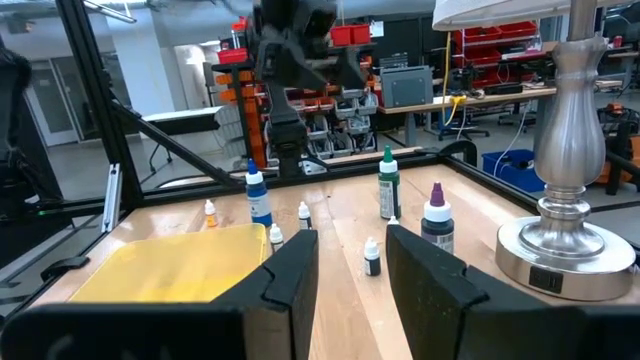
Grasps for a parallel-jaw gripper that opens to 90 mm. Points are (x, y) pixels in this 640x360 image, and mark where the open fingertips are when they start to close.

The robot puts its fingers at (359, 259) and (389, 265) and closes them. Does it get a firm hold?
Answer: Yes

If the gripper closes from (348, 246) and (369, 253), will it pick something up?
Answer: No

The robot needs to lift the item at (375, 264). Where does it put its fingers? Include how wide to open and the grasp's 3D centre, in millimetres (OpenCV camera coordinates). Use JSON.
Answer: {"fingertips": [[356, 265], [389, 263]], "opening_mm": 39, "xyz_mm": [62, 102, 397]}

